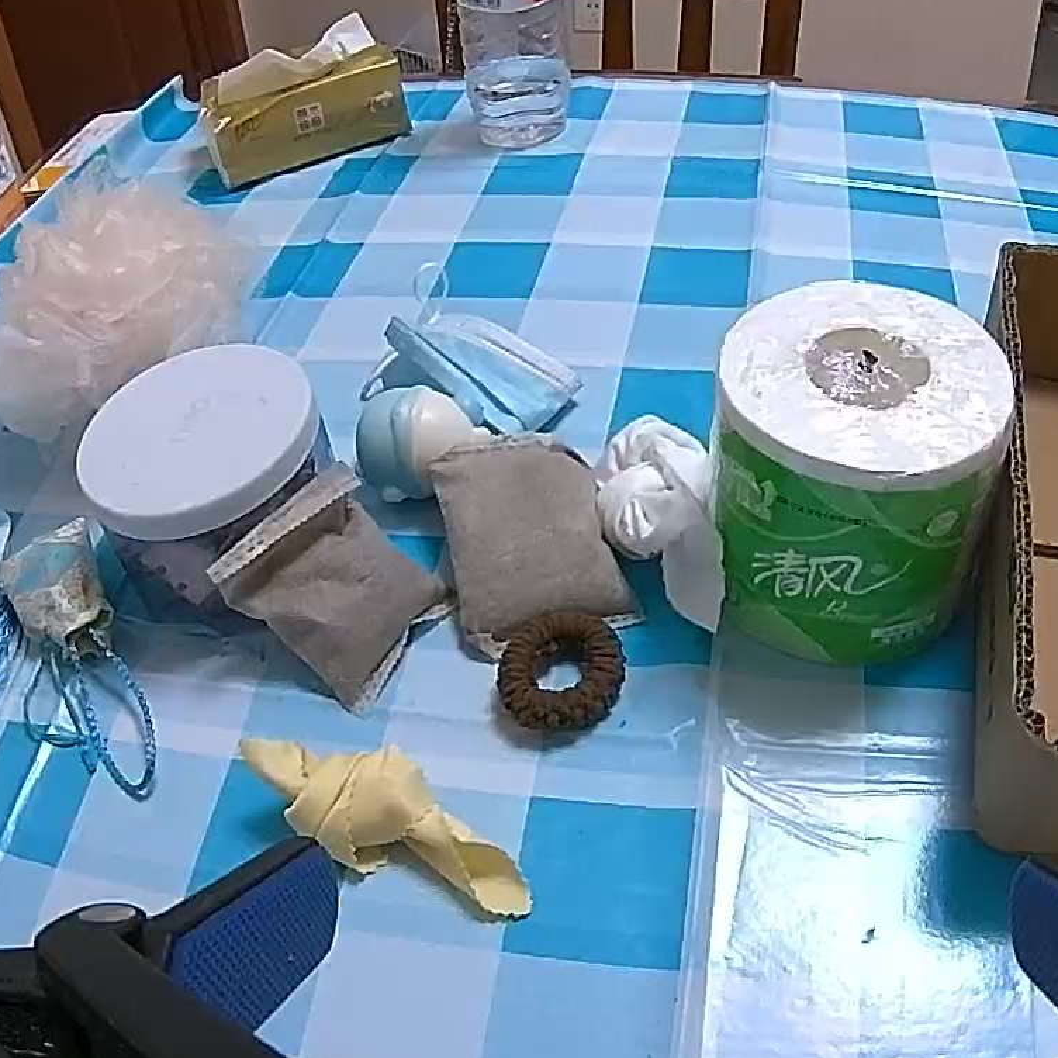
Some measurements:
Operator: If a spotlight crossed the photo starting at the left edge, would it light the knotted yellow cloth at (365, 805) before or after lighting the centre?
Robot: before
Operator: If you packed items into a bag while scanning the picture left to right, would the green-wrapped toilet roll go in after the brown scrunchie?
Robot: yes
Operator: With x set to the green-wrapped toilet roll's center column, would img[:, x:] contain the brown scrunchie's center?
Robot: no
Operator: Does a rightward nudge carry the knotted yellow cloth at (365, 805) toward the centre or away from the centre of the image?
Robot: toward the centre
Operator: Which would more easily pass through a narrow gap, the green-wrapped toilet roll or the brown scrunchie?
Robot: the brown scrunchie
